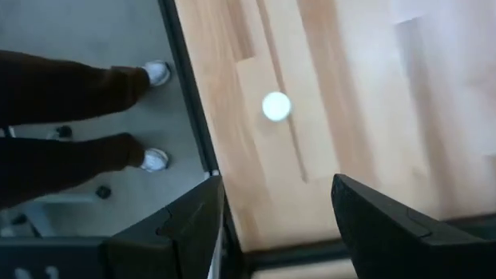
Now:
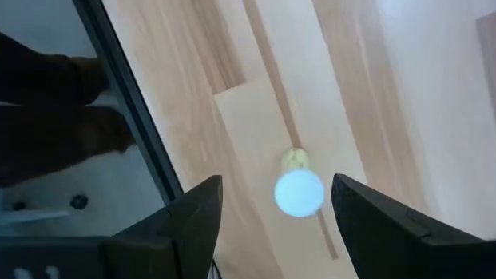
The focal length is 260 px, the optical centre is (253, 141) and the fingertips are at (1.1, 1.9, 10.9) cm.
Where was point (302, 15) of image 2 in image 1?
[292, 16]
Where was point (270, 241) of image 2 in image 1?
[262, 167]
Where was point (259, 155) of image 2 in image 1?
[260, 104]
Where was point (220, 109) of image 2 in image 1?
[238, 73]
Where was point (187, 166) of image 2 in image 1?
[213, 110]
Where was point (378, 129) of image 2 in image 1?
[337, 93]
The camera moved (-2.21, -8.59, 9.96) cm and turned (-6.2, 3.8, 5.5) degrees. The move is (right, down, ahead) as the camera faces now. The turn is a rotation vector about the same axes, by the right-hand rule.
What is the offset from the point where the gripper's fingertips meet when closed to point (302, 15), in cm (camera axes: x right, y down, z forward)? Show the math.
Match in image 1: (292, 16)
Lens distortion: small
Without the rotation = (292, 16) rotated by (6.2, -3.8, -5.5) degrees = (262, -22)
Parallax in x = 262 - 302 = -40 px
Pixels from centre = 262 - 253 = 9 px
Depth = (focal length * move right - pixels from centre * move ahead) / parallax = (260 * (-2.21) - 9 * 9.96) / (-40) = (-574.6 - 89.64) / (-40) = -664.24 / (-40) = 16.6 cm
Right of the camera = (x - centre x) * depth / focal length = (302 - 253) * 16.6 / 260 = 3.1 cm
Down from the camera = (y - centre y) * depth / focal length = (15 - 141) * 16.6 / 260 = -8.0 cm
From the fingertips = (right, down, depth) - fingertips = (3.1, -8.0, 16.6) - (1.1, 1.9, 10.9) = (2.0, -9.9, 5.7) cm
If I closed now, would that point be between the fingertips? no
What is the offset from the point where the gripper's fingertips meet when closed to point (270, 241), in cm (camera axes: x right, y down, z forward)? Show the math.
Match in image 1: (262, 167)
Lens distortion: small
Without the rotation = (262, 167) rotated by (6.2, -3.8, -5.5) degrees = (246, 139)
Parallax in y = 139 - 241 = -102 px
Pixels from centre = 139 - 141 = -2 px
Depth = (focal length * move down - pixels from centre * move ahead) / parallax = (260 * (-8.59) - (-2) * 9.96) / (-102) = (-2233.4 - (-19.92)) / (-102) = -2213.48 / (-102) = 21.7 cm
Right of the camera = (x - centre x) * depth / focal length = (270 - 253) * 21.7 / 260 = 1.4 cm
Down from the camera = (y - centre y) * depth / focal length = (241 - 141) * 21.7 / 260 = 8.3 cm
From the fingertips = (right, down, depth) - fingertips = (1.4, 8.3, 21.7) - (1.1, 1.9, 10.9) = (0.3, 6.4, 10.8) cm
If I closed now, would that point be between the fingertips? no
